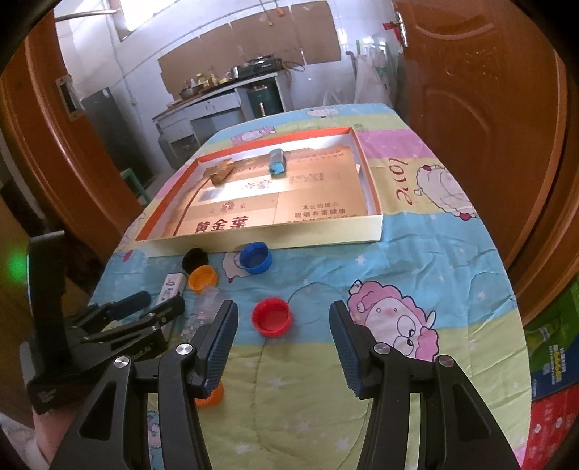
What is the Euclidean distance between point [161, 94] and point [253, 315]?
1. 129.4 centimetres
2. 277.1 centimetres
2
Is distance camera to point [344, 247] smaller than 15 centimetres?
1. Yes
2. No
2
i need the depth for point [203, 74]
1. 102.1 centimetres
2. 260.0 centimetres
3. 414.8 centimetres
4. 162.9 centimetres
4
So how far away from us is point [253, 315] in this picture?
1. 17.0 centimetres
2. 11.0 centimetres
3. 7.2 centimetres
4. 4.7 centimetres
1
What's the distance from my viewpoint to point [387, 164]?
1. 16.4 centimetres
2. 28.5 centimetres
2
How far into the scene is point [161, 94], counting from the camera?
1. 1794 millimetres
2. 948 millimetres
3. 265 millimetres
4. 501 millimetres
1
